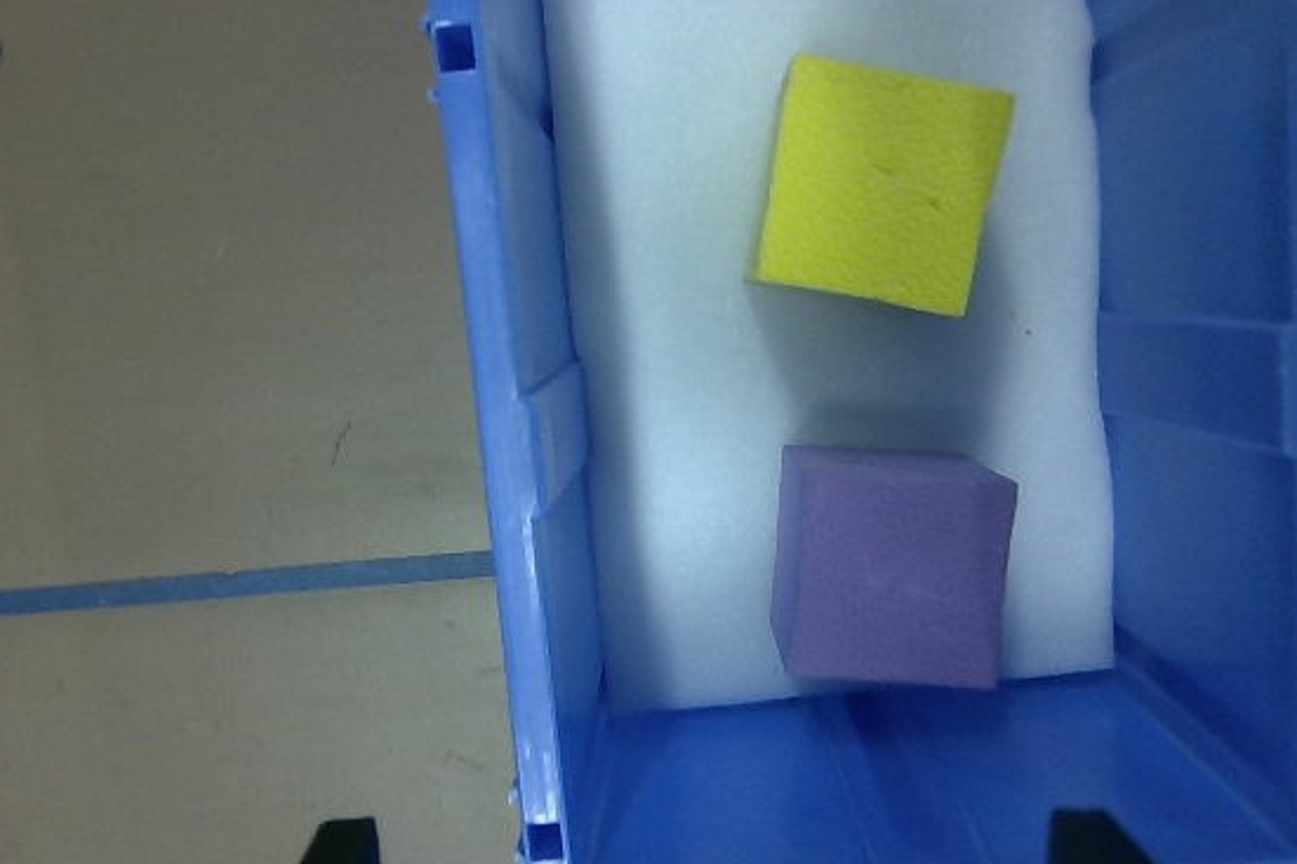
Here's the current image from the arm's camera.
Q: After a vertical flip (top swapped with bottom), which half of the image would the purple block near column 888, row 589 be in, left or right?
A: Right.
Q: Where would you grab the yellow block near column 888, row 154, its right or left side, to pull it in toward the middle of the image?
A: Left.
